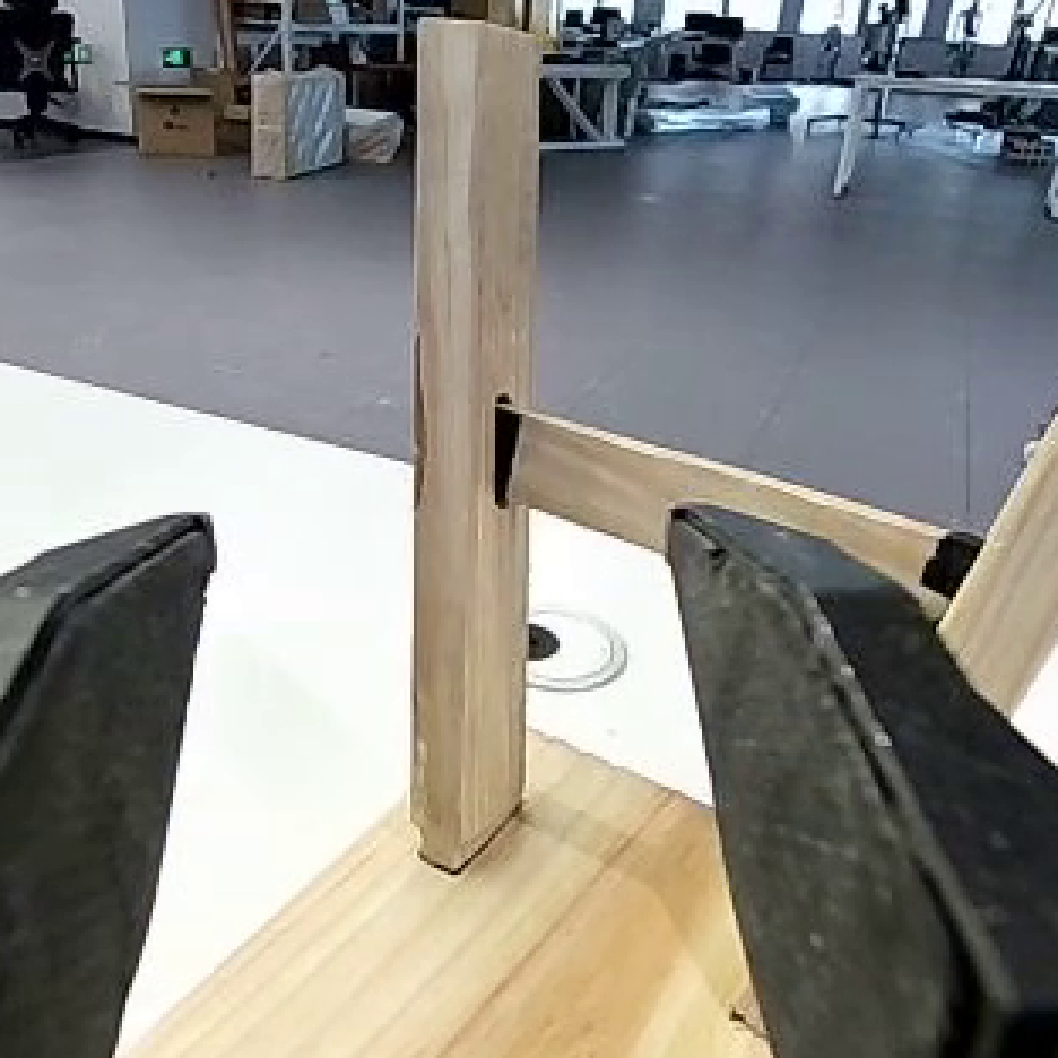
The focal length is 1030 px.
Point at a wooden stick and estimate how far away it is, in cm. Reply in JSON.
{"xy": [479, 161], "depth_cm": 24.0}
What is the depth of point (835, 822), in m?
0.065
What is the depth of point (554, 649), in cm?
42.8
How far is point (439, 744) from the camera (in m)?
0.279
